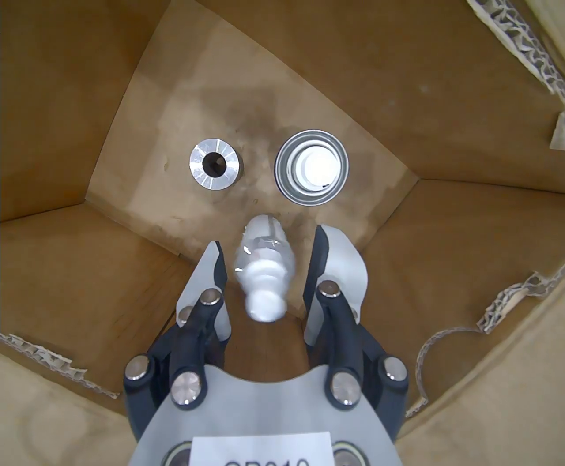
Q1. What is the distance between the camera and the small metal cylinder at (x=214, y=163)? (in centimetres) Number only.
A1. 18.4

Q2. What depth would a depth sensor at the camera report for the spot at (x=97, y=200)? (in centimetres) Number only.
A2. 22.1

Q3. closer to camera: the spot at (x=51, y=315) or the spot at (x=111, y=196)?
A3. spot at (x=51, y=315)

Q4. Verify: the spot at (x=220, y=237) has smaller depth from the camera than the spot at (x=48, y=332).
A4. nope

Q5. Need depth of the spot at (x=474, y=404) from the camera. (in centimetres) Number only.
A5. 10.3

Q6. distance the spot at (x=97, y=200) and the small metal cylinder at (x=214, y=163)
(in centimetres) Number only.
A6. 14.4

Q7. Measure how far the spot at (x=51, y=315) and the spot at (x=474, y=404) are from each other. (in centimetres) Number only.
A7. 24.9

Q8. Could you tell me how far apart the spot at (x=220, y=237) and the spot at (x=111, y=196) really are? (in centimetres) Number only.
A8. 12.1

